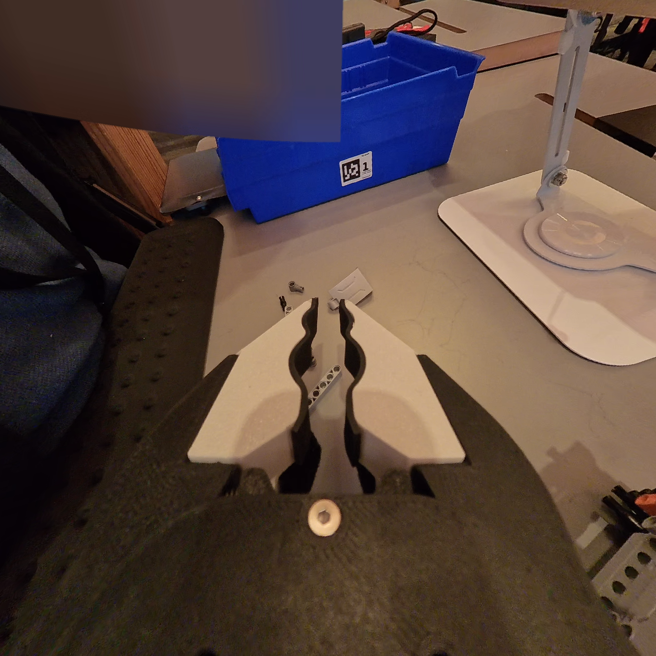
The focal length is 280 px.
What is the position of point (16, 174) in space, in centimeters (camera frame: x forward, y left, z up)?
(18.9, 21.4, 10.6)

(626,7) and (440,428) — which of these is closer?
(440,428)

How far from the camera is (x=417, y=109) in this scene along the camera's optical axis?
294mm

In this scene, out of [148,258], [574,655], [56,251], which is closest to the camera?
[574,655]

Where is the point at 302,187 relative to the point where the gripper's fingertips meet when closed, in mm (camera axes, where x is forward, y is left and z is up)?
(172, 30, 151)

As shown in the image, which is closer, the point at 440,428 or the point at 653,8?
the point at 440,428

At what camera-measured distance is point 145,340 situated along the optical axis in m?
0.234

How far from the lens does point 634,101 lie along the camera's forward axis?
15.20 inches

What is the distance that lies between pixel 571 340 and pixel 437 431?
0.196 metres

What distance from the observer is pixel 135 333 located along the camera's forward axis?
0.240 meters

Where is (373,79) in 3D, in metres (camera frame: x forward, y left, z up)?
(0.426, -0.071, 0.384)

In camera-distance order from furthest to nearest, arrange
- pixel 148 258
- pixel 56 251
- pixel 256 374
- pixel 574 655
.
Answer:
pixel 148 258 > pixel 56 251 > pixel 256 374 > pixel 574 655

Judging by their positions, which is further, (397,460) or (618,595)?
(618,595)

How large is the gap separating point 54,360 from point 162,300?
9.2 centimetres

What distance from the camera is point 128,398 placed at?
204mm

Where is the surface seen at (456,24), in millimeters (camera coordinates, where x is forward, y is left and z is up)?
(654, -305, 722)

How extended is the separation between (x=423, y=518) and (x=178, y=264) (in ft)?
1.025

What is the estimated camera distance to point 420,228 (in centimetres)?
29.9

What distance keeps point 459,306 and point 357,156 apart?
0.212 meters

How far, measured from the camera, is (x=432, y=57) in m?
0.337

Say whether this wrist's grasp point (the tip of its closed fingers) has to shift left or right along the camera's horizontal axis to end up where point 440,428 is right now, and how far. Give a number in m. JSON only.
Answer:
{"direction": "right", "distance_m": 0.028}

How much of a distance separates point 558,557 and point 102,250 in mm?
479

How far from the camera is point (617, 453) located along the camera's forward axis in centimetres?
15.8

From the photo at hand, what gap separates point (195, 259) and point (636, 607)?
14.00 inches

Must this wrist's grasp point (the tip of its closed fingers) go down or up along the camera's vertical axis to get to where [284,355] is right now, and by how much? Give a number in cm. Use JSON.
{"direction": "down", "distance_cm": 2.4}

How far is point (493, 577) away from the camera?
0.043 metres

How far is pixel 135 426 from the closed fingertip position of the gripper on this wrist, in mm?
161
